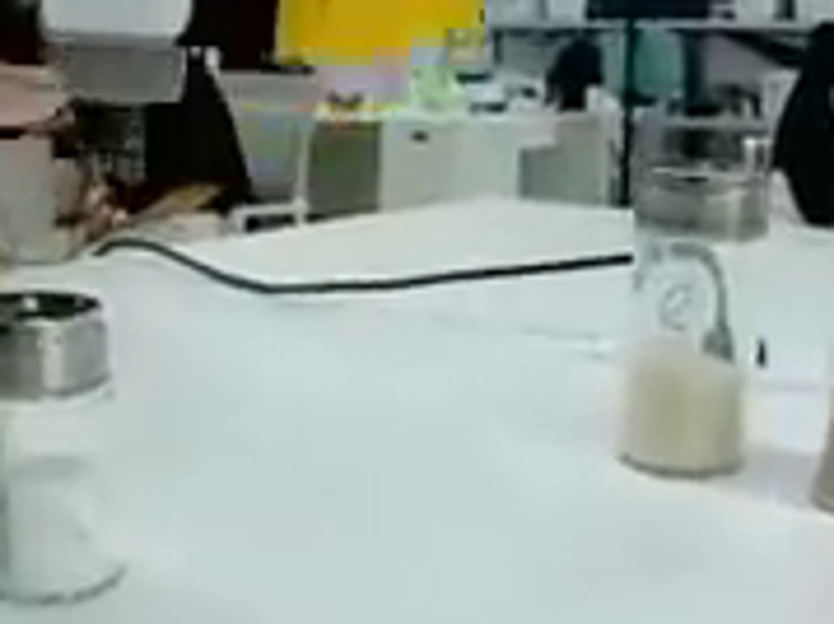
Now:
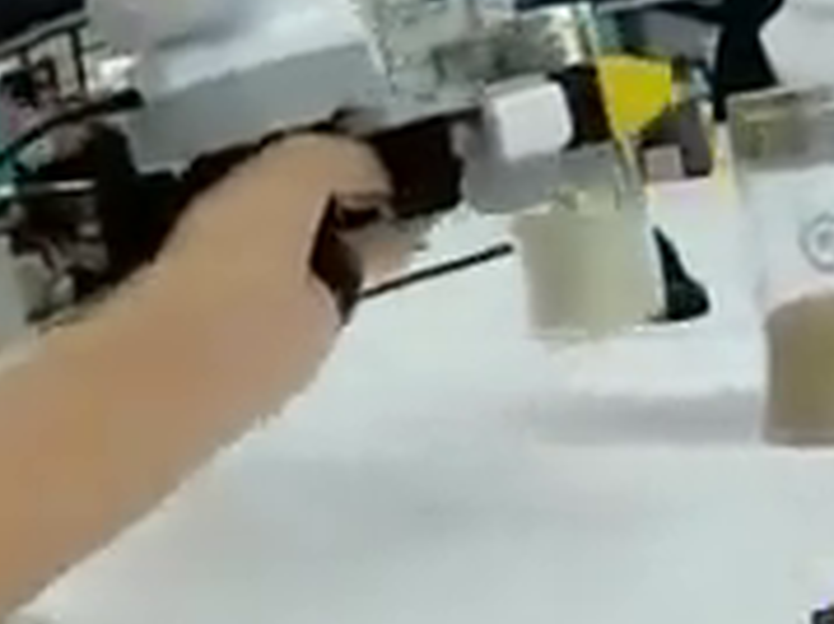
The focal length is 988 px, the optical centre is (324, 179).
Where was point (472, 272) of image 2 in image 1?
[532, 281]
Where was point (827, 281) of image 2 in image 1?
out of view
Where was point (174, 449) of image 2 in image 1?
moved
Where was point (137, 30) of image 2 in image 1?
moved
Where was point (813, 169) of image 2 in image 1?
out of view
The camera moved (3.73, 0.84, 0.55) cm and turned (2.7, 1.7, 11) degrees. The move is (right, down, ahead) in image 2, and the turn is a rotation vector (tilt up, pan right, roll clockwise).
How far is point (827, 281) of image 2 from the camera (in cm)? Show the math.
In image 1: out of view, so can't triangulate
Depth by eye ≈ 30.0 cm
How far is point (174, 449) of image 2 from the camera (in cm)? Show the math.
In image 1: it moved, so can't triangulate
Depth by eye ≈ 24.5 cm
